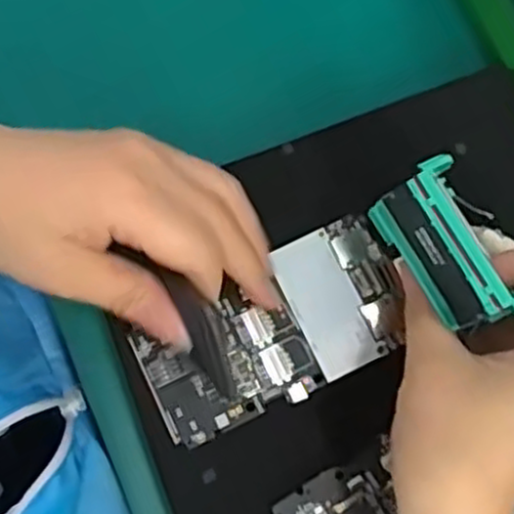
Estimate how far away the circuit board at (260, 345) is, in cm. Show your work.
Opposite edges: (151, 394), (391, 267)
Physical size ≈ 13.0 cm
Size in pixels = sqrt((391 - 151)^2 + (394 - 267)^2) = 272 px
Focal length ≈ 740 px
Depth = focal length * physical size / size in pixels = 740 * 13.0 / 272 = 35.4 cm
